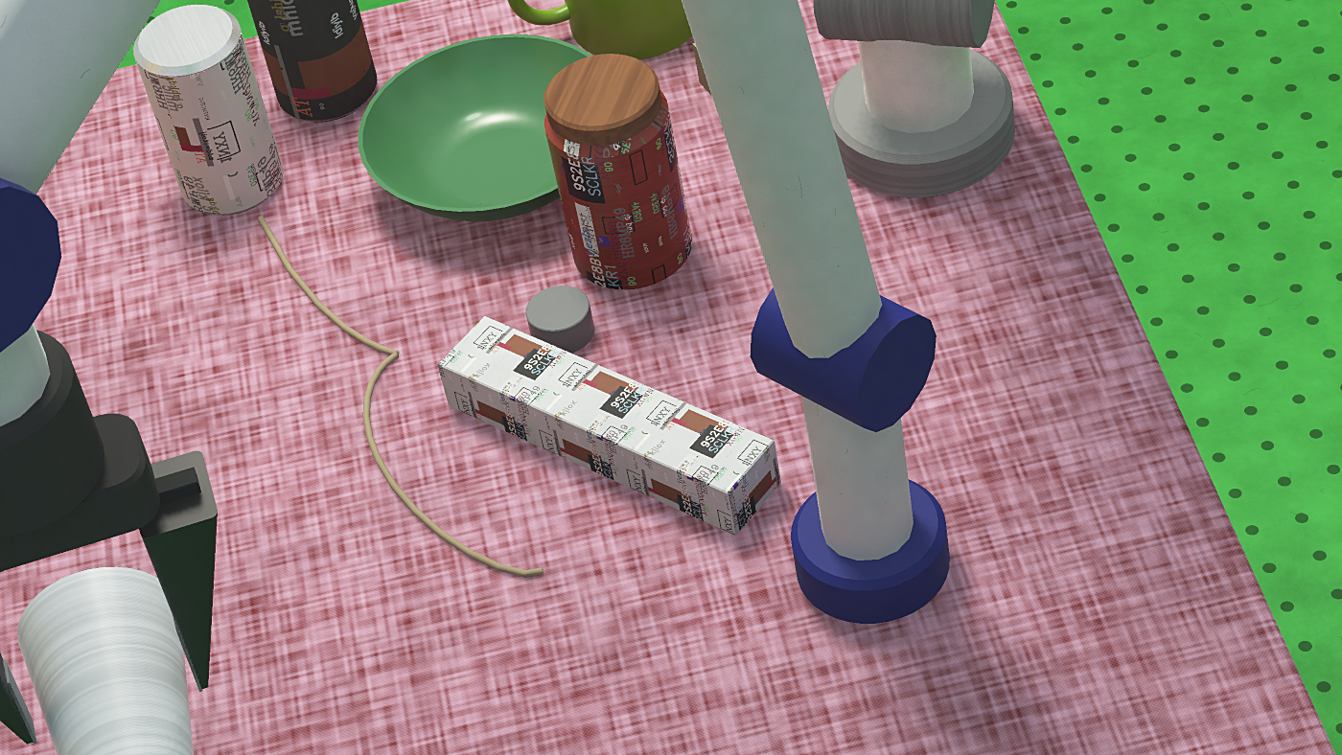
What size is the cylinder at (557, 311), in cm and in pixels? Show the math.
Real span ≈ 4.1 cm
Endpoints: (552, 286), (567, 351)
Apparent span = √((567 - 552)² + (351 - 286)²) = 67 px
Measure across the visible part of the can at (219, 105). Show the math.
Real span ≈ 6.5 cm
Endpoints: (158, 126), (260, 93)
Apparent span = √((260 - 158)² + (126 - 93)²) = 107 px
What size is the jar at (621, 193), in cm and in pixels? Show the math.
Real span ≈ 14.1 cm
Endpoints: (594, 55), (640, 287)
Apparent span = √((640 - 594)² + (287 - 55)²) = 237 px
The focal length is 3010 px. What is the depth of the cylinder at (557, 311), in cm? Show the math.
Depth = focal length · real span / apparent span = 3010 · 4.1 / 67 = 184.2 cm
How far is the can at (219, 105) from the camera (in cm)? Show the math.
Depth = focal length · real span / apparent span = 3010 · 6.5 / 107 = 182.9 cm
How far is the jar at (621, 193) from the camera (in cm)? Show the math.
Depth = focal length · real span / apparent span = 3010 · 14.1 / 237 = 179.1 cm
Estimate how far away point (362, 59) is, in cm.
191.7
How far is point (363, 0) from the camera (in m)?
3.37
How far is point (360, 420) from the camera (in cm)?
174.1
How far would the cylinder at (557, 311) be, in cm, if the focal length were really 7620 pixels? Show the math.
Depth = focal length · real span / apparent span = 7620 · 4.1 / 67 = 466.3 cm
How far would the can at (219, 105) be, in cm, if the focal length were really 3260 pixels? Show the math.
Depth = focal length · real span / apparent span = 3260 · 6.5 / 107 = 198.0 cm
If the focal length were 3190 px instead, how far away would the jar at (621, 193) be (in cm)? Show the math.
Depth = focal length · real span / apparent span = 3190 · 14.1 / 237 = 189.8 cm
